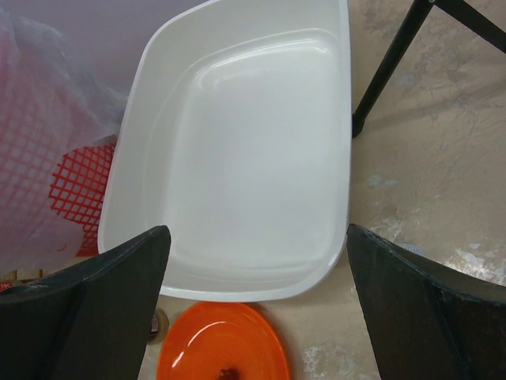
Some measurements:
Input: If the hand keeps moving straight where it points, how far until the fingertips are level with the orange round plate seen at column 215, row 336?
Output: 13 mm.
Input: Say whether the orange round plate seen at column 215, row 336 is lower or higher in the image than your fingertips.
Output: Lower.
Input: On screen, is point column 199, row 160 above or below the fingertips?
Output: Above.
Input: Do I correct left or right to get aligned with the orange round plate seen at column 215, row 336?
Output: Left.
